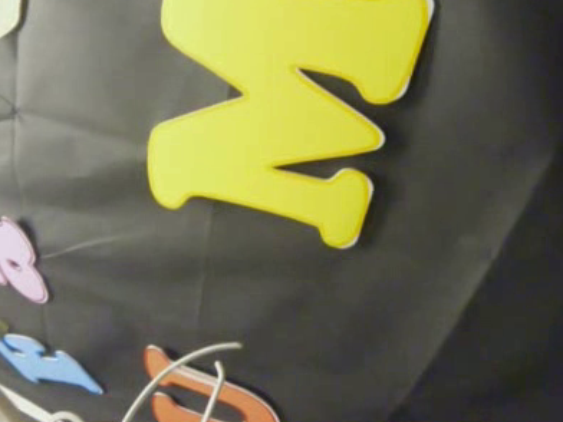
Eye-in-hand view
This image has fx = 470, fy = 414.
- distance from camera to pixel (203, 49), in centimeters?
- 47.9 centimeters
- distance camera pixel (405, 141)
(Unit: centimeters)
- 47.9 centimeters
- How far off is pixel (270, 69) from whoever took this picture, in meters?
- 0.470 meters
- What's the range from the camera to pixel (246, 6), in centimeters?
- 44.2 centimeters
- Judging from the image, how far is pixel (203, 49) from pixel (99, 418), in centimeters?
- 97.2 centimeters
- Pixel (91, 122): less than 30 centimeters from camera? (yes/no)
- No
